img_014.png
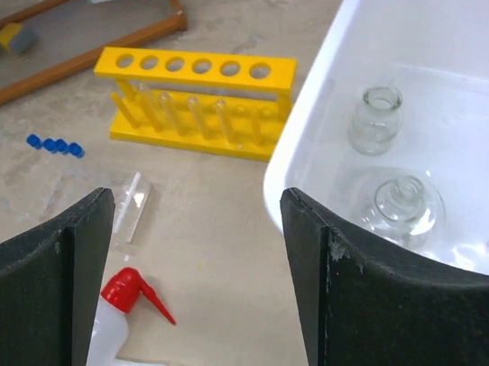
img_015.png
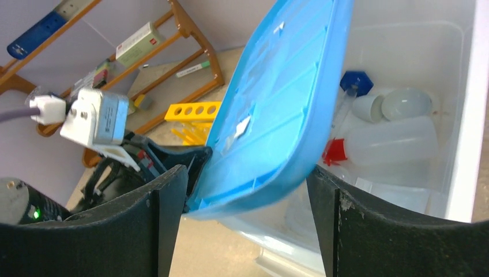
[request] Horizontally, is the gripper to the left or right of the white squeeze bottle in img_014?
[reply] right
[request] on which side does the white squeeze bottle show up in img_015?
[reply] right
